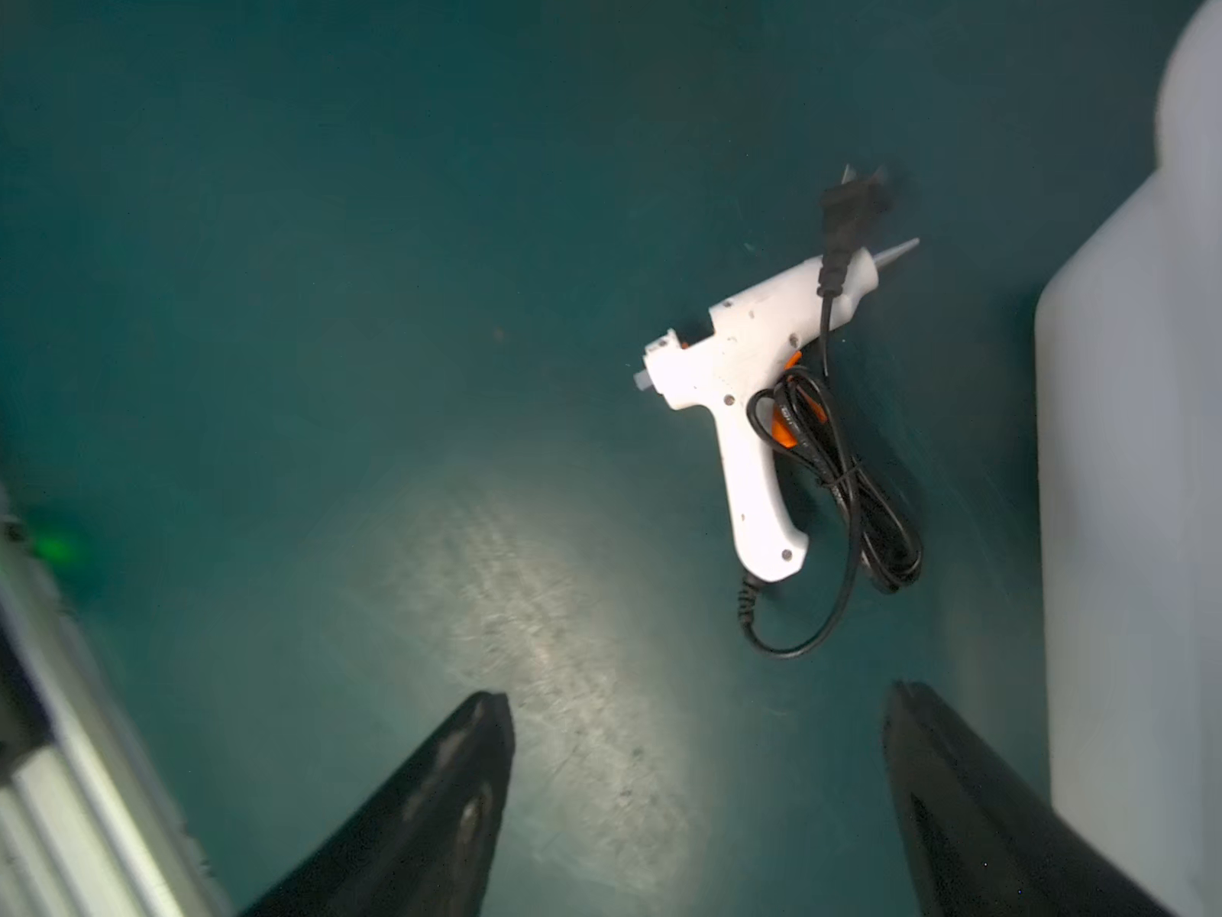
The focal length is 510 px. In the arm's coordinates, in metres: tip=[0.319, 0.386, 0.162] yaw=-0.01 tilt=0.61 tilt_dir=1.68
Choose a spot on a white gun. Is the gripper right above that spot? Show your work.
White gun: at (736, 413)
Going straight down, the gripper lands at: (716, 603)
Offset right in the picture ≈ 0.009 m
Offset up in the picture ≈ 0.074 m
Picture right, in the arm's axes = (cos(yaw), sin(yaw)) = (cos(-0.01), sin(-0.01)) = (1.000, -0.010)
Picture up, in the arm's axes = (-sin(yaw), cos(yaw)) = (0.010, 1.000)
Move = offset right × picture right + offset up × picture up = 0.009 × (1.000, -0.010) + 0.074 × (0.010, 1.000) = (0.010, 0.074) m
New position = tip + move = (0.319, 0.386) + (0.010, 0.074) = (0.329, 0.460) m
Length of the move = √(0.010² + 0.074²) = 0.075 m
Lined up (within 0.02 m)? 0.075 ≥ 0.02, so no
